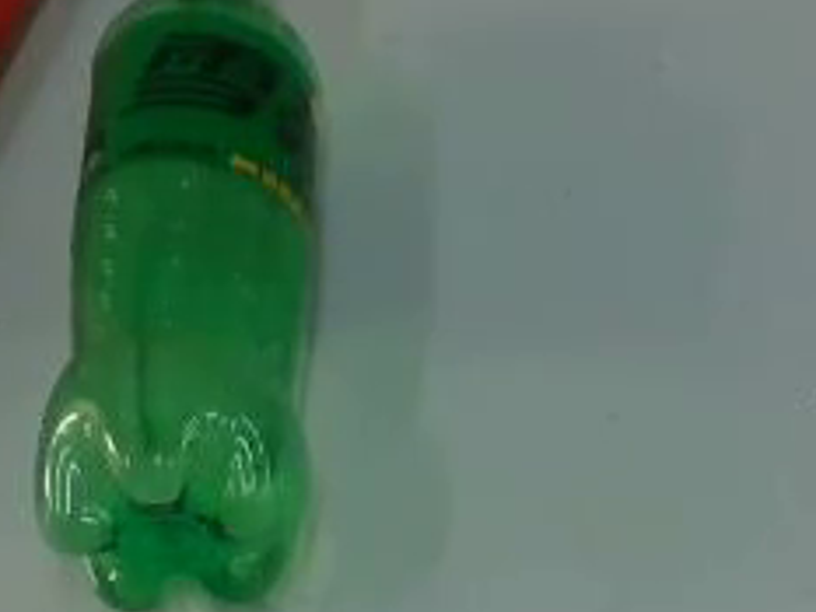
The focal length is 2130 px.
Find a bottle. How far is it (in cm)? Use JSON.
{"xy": [173, 459], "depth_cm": 46.0}
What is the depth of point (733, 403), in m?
0.528
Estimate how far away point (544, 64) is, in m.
0.621
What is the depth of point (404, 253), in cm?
57.3
